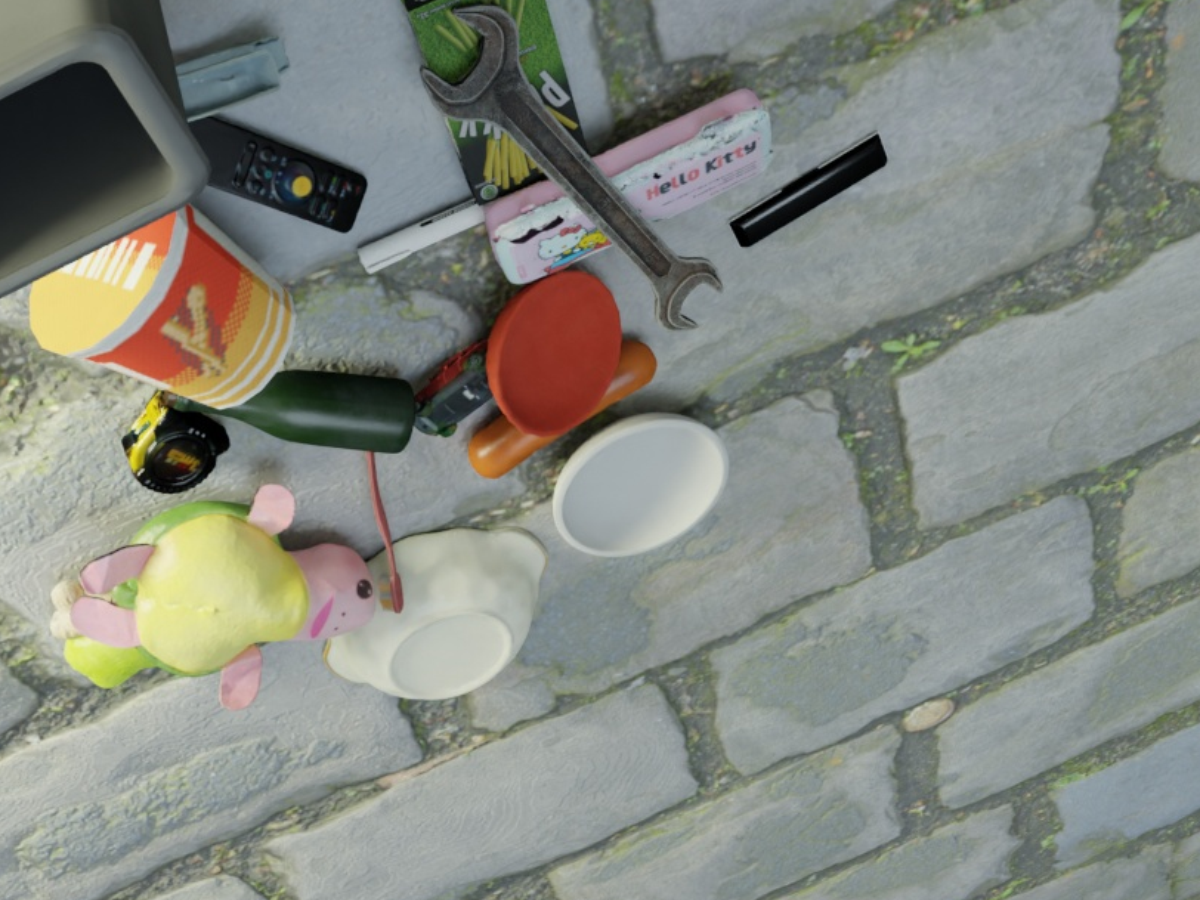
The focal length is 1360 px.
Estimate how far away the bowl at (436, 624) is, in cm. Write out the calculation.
Edges: (327, 641), (525, 641)
Real size ≈ 16.8 cm
Size in pixels = 525 - 327 = 198 px
Depth = focal length × real size / size in pixels = 1360 × 16.8 / 198 = 115.4 cm
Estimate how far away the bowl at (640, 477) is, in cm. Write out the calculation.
Edges: (555, 482), (726, 482)
Real size ≈ 13.9 cm
Size in pixels = 726 - 555 = 171 px
Depth = focal length × real size / size in pixels = 1360 × 13.9 / 171 = 110.5 cm
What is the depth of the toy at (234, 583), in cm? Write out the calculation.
Edges: (65, 660), (294, 498)
Real size ≈ 21.4 cm
Size in pixels = √((294 - 65)² + (660 - 498)²) = 281 px
Depth = focal length × real size / size in pixels = 1360 × 21.4 / 281 = 103.6 cm
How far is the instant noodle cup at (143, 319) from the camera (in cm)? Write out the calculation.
Edges: (34, 281), (283, 367)
Real size ≈ 16.4 cm
Size in pixels = √((283 - 34)² + (367 - 281)²) = 263 px
Depth = focal length × real size / size in pixels = 1360 × 16.4 / 263 = 84.8 cm
